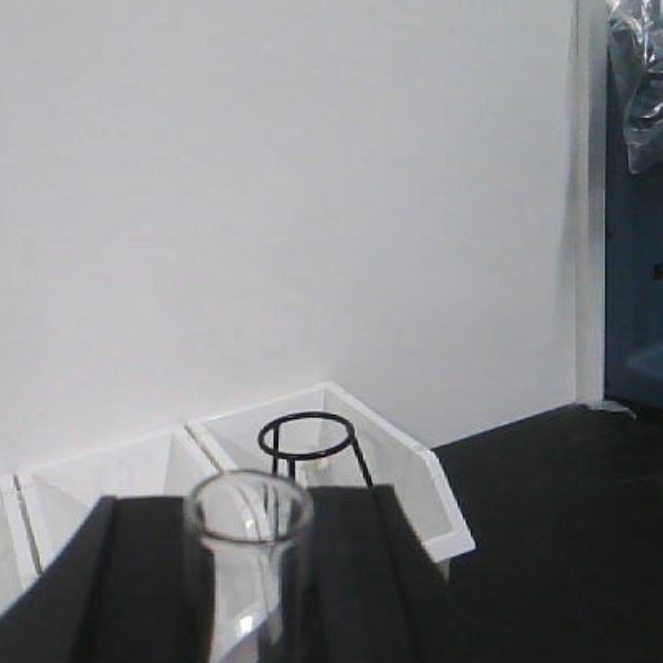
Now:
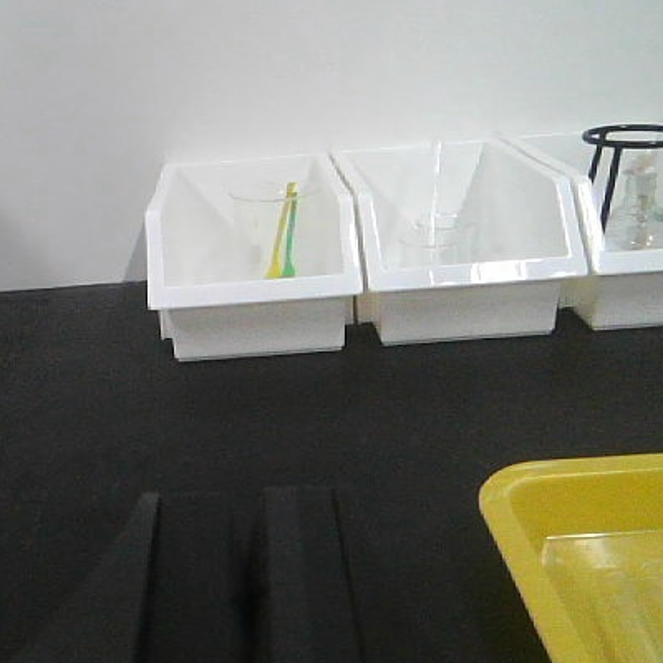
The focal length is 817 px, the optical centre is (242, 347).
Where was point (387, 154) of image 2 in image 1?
[77, 464]
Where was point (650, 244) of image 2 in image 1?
hidden
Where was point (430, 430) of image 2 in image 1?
out of view
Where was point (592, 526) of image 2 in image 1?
out of view
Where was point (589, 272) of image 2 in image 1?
hidden
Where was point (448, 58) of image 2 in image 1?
[120, 364]
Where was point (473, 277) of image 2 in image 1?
hidden
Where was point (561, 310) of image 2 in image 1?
hidden
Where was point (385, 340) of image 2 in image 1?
out of view
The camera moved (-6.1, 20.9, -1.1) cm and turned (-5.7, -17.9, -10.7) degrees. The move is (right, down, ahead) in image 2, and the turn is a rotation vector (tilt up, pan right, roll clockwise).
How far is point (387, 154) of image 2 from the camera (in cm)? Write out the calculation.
Match in image 1: (77, 464)
Lens distortion: small
Corrected for the turn = (77, 464) rotated by (5.7, 17.9, 10.7) degrees = (323, 372)
Shift in y = 372 - 154 = 218 px
Pixels from centre = 372 - 347 = 25 px
Depth = (focal length · move down - pixels from centre · move ahead) / shift = (817 · 20.9 - 25 · (-1.1)) / 218 = (17075.3 - (-27.5)) / 218 = 17102.8 / 218 = 78.5 cm
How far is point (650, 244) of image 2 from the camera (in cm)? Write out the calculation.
Match in image 1: hidden, so can't triangulate
Estimated depth ≈ 69.6 cm
